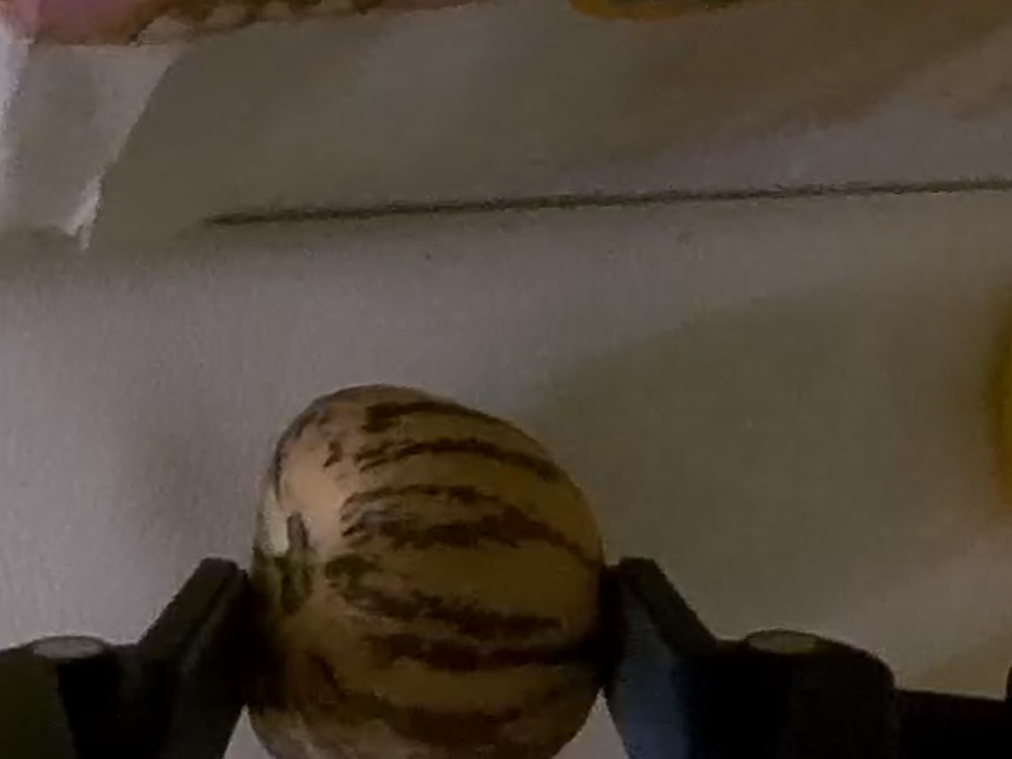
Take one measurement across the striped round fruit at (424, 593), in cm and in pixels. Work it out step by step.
Actual span ~ 3.8 cm
Edges: (258, 593), (598, 593)
Apparent span = 598 - 258 = 340 px
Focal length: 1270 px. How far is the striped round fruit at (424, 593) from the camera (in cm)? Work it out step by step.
Distance from the camera = focal length * actual span / apparent span = 1270 * 3.8 / 340 = 14.2 cm
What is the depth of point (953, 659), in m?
0.207
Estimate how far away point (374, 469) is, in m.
0.138
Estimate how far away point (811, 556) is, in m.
0.204
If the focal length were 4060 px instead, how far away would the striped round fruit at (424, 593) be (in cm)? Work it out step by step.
Distance from the camera = focal length * actual span / apparent span = 4060 * 3.8 / 340 = 45.4 cm
